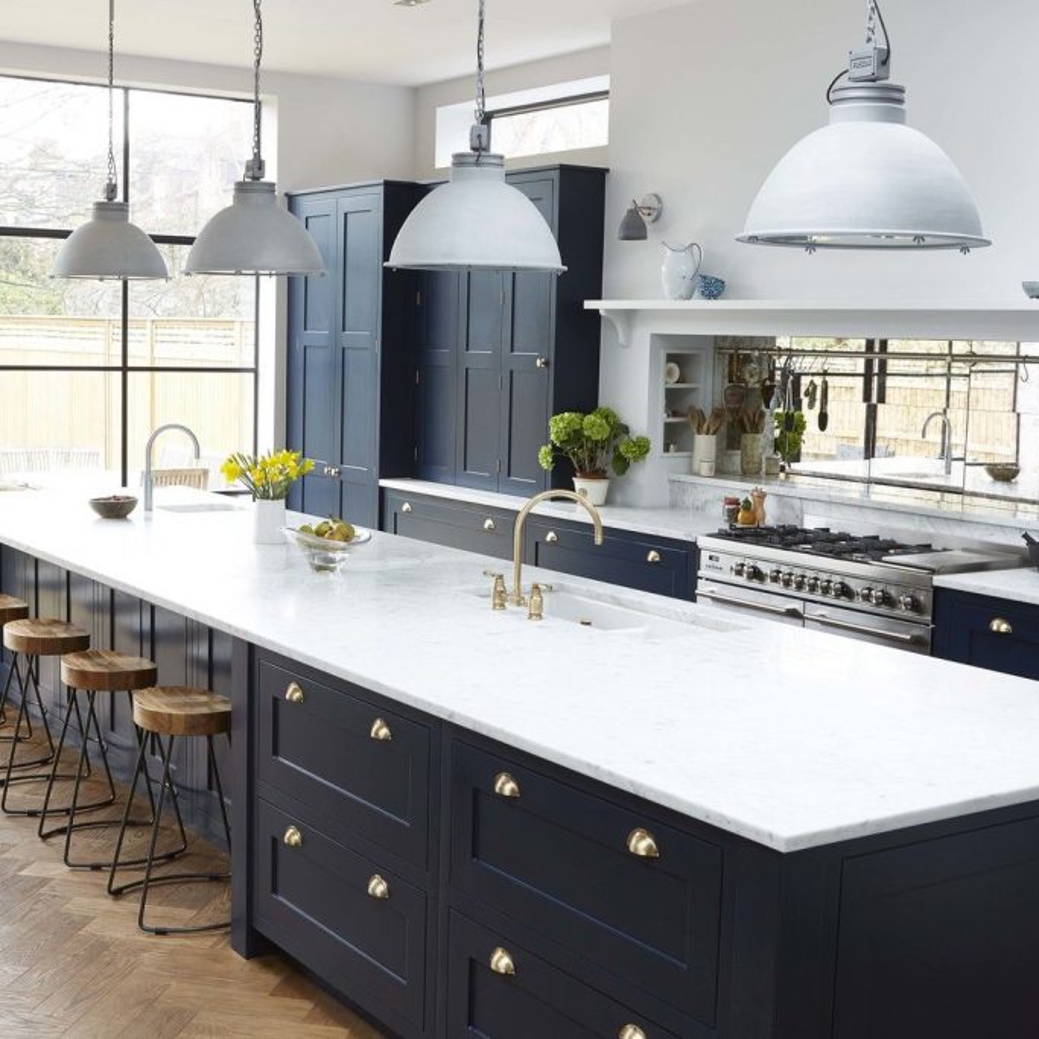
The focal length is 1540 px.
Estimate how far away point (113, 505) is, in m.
6.293
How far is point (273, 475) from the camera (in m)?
5.551
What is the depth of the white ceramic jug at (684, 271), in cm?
677.7
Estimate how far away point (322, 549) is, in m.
4.902
